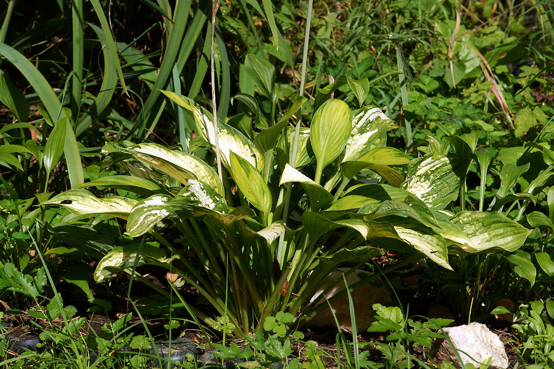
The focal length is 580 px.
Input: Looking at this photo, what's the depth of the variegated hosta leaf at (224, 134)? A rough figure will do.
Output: 681 mm.
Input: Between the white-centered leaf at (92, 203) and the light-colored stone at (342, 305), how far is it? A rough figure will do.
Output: 341 mm.
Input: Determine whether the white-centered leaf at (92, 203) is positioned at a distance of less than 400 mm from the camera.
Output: No.
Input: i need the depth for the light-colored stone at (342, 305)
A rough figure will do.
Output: 752 mm.
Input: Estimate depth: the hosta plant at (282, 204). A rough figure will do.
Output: 673 mm.
